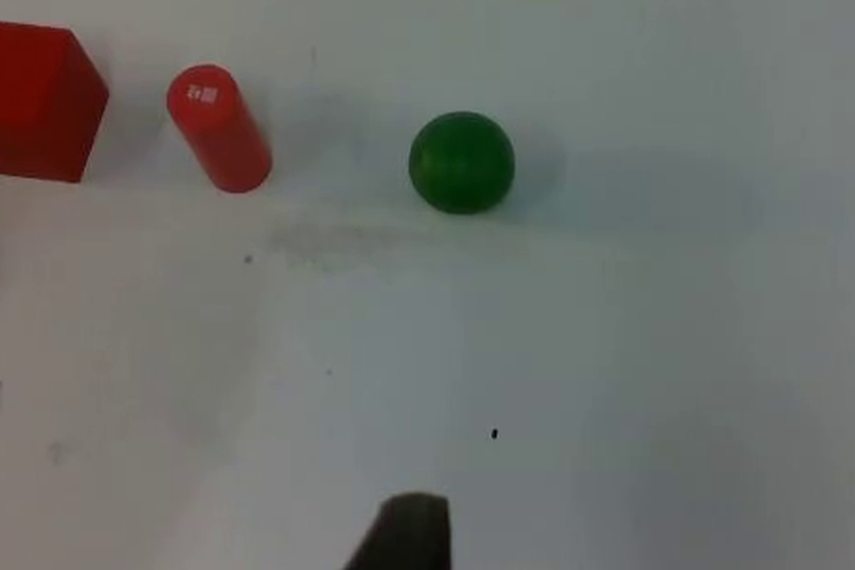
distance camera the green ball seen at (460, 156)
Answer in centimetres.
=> 46.2 cm
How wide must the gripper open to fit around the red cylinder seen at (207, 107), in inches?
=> 1.1 in
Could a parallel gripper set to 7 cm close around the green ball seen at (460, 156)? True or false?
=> true
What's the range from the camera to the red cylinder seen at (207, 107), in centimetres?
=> 45.1 cm
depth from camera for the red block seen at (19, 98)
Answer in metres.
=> 0.467 m
